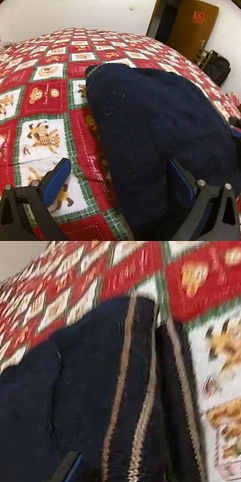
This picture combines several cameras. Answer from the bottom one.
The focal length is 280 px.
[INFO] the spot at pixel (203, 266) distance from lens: 0.23 m
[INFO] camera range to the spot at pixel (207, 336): 0.19 m
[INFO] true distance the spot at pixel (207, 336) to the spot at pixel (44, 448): 0.14 m
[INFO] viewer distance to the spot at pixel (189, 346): 0.20 m
